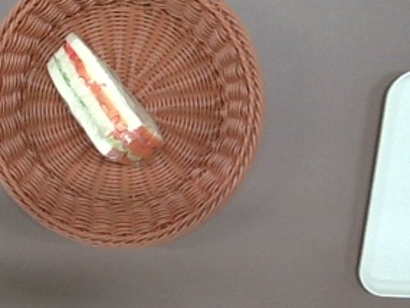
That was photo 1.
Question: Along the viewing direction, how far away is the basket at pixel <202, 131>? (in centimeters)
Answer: 62.8cm.

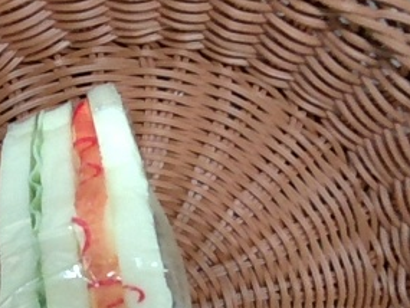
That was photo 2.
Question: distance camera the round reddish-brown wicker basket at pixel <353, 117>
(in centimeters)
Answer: 22.7cm.

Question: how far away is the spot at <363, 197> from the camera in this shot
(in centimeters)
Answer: 24.3cm.

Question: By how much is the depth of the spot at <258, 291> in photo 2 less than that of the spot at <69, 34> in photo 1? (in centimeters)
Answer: 35.5cm.

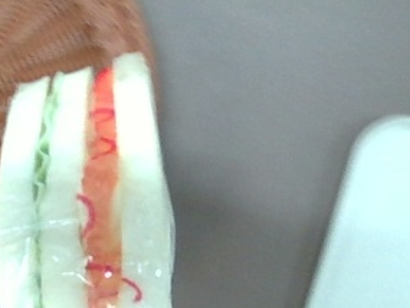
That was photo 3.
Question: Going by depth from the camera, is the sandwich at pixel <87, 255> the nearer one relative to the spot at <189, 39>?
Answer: Yes.

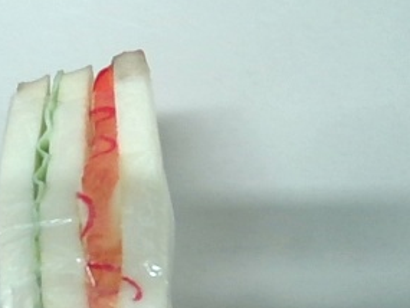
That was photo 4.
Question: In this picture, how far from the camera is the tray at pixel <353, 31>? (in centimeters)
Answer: 29.0cm.

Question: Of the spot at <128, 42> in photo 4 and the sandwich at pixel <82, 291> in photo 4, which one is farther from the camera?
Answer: The spot at <128, 42> in photo 4.

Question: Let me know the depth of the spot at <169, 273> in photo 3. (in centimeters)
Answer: 14.8cm.

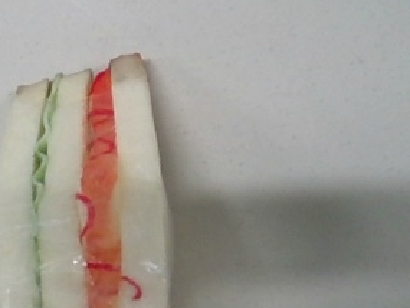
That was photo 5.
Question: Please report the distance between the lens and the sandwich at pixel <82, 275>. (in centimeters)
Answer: 14.4cm.

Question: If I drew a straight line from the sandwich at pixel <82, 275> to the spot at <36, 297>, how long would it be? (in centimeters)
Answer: 1.3cm.

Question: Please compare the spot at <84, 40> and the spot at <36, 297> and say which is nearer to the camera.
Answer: The spot at <36, 297>.

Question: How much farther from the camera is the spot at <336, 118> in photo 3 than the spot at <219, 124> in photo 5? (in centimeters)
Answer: 23.4cm.

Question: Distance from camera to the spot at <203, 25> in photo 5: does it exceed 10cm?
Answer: Yes.

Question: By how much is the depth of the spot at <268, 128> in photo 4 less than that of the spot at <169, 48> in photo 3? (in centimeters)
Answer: 13.5cm.

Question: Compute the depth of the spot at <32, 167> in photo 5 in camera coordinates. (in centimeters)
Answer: 16.9cm.

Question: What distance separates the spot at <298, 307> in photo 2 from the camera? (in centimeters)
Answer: 23.8cm.

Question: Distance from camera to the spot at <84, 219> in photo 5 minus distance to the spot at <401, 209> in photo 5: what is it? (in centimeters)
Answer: -5.2cm.

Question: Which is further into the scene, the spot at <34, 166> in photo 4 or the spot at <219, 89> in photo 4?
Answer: The spot at <219, 89> in photo 4.

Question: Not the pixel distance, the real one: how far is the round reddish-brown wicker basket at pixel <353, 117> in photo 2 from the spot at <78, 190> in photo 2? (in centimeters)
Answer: 11.4cm.

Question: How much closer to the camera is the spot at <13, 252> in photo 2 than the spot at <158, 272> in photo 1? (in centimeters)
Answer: 50.2cm.

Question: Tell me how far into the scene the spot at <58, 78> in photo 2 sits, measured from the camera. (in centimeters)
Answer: 22.1cm.

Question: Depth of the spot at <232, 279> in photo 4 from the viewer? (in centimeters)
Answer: 30.1cm.

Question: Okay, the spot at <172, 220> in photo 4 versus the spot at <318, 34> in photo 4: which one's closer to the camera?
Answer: The spot at <172, 220> in photo 4.

